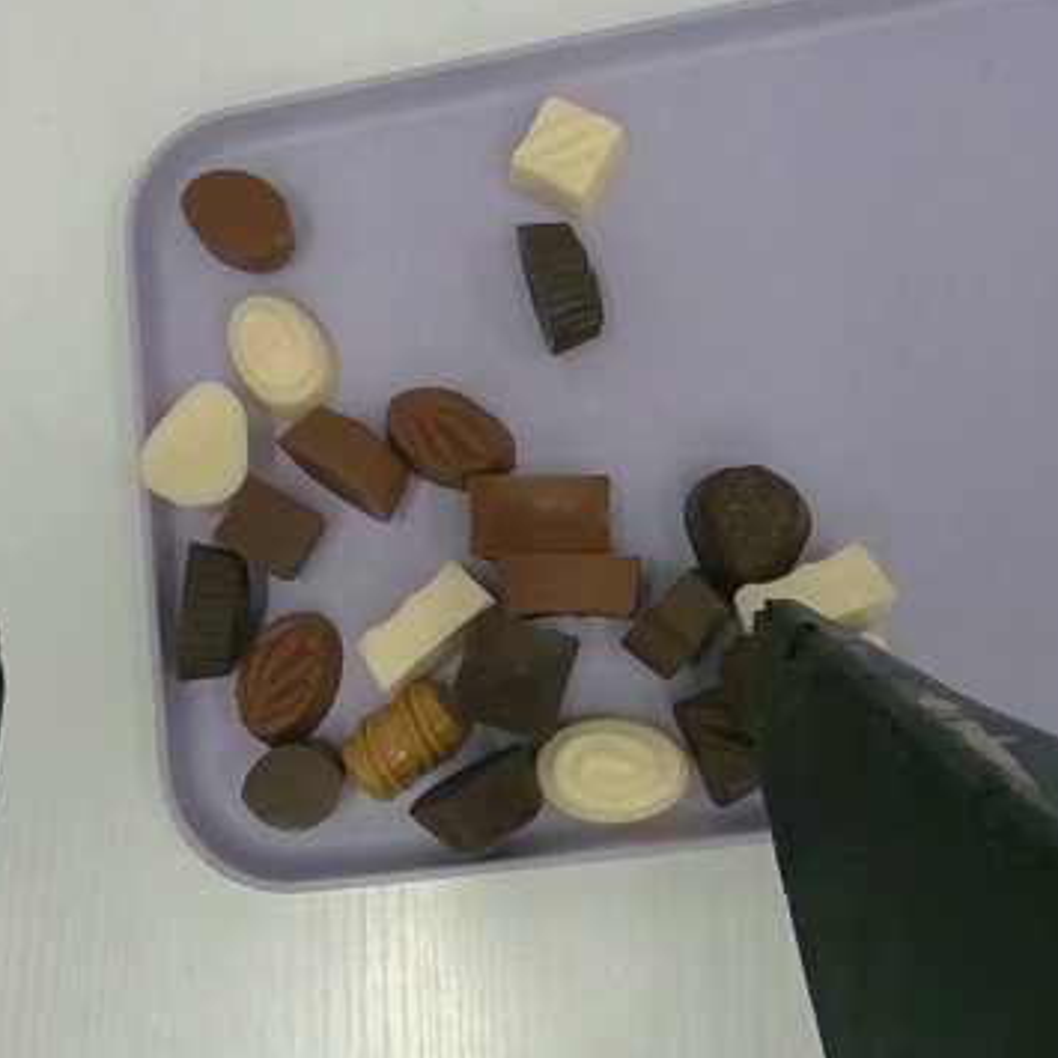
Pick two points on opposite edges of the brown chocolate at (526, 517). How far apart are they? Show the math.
Real span ≈ 3.4 cm
Opposite edges: (472, 517), (609, 517)
Apparent span = 609 − 472 = 137 px
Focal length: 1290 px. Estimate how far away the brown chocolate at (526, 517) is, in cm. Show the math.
Depth = focal length × real span ÷ apparent span = 1290 × 3.4 ÷ 137 = 32.0 cm
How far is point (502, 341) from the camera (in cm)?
35.4
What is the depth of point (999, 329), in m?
0.330
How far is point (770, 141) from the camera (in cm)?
35.4
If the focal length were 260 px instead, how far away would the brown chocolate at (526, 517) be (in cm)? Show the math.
Depth = focal length × real span ÷ apparent span = 260 × 3.4 ÷ 137 = 6.5 cm
